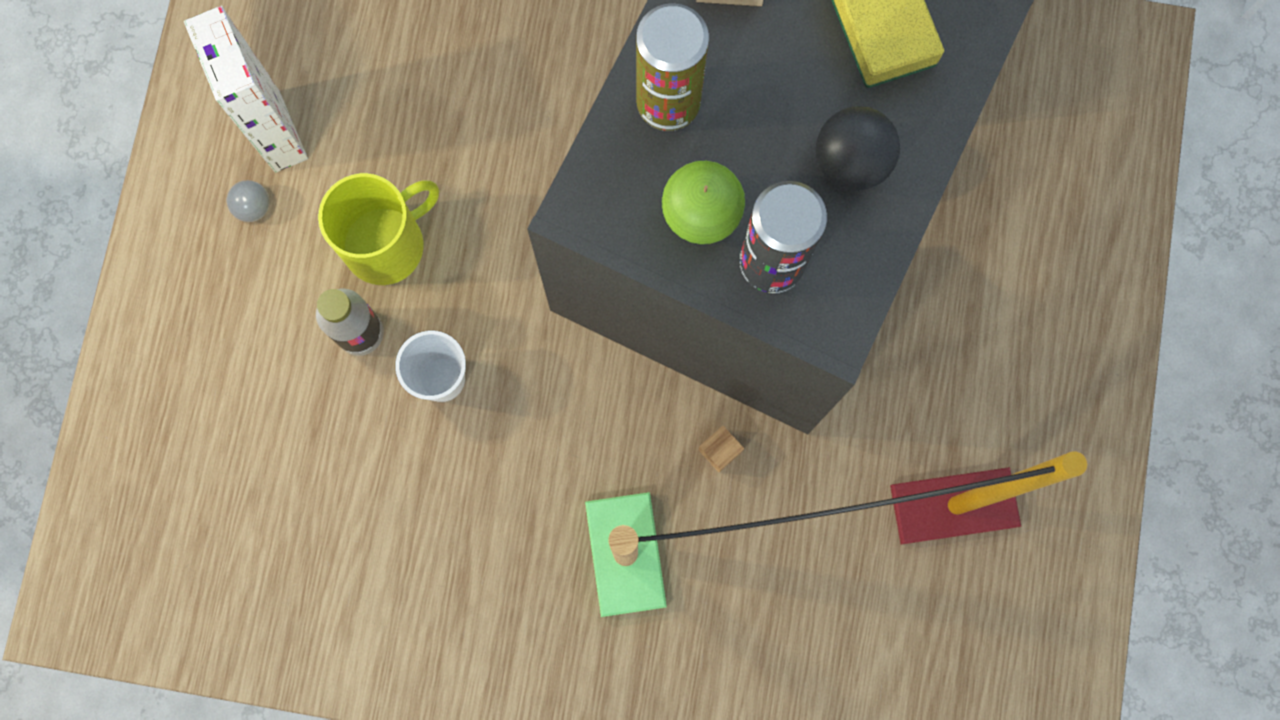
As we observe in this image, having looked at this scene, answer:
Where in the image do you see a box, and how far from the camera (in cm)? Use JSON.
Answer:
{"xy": [245, 89], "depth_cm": 124.4}

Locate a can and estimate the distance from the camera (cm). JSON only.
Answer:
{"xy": [782, 236], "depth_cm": 97.8}

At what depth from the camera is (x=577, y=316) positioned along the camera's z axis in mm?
1374

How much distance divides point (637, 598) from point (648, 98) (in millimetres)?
517

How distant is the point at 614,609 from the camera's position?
1.346m

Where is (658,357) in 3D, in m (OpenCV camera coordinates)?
(0.019, -0.003, 1.377)

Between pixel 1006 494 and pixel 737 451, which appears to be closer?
pixel 1006 494

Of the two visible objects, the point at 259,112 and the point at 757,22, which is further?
the point at 259,112

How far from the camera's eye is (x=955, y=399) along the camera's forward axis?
4.594 ft

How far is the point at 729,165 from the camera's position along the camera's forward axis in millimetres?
1128

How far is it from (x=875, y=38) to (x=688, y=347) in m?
0.324

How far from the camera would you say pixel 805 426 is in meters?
1.357

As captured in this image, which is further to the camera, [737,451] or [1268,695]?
[1268,695]

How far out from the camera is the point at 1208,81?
7.821 ft

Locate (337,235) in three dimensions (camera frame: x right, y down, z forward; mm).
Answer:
(-306, -126, 1388)

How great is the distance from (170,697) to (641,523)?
1178 mm

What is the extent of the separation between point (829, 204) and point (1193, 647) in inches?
56.53

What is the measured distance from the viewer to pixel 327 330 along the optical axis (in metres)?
1.315

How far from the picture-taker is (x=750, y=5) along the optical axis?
1.154 m
